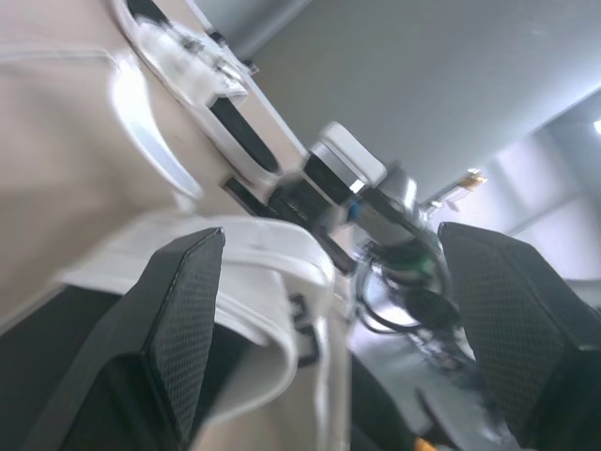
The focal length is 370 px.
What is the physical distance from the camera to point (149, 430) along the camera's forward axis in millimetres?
63

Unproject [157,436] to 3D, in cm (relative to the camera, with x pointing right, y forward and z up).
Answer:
(-2.6, 6.5, -3.8)

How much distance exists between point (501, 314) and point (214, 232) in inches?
2.77

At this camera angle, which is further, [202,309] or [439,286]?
[439,286]

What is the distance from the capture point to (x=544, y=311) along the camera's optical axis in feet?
0.20

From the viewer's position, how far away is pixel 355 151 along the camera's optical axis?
0.24 m

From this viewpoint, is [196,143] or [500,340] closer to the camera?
[500,340]

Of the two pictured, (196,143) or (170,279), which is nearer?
(170,279)

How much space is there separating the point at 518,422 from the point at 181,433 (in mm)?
64

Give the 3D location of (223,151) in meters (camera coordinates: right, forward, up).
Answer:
(-0.092, 0.430, 0.081)

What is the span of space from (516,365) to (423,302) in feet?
1.16

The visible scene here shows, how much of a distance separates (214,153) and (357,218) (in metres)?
0.18

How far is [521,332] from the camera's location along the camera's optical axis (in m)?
0.07

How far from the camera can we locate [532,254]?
73mm

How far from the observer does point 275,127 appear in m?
0.73

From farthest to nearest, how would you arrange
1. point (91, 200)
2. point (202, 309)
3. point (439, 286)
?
point (439, 286), point (91, 200), point (202, 309)

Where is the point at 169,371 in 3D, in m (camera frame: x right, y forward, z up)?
(-0.023, 0.065, -0.027)

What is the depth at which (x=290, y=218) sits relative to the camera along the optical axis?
269mm

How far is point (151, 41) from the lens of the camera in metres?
0.39

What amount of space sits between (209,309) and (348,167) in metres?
0.16

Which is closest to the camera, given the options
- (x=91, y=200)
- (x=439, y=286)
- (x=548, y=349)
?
(x=548, y=349)

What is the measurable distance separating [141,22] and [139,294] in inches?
16.43

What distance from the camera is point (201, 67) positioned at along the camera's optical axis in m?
0.41
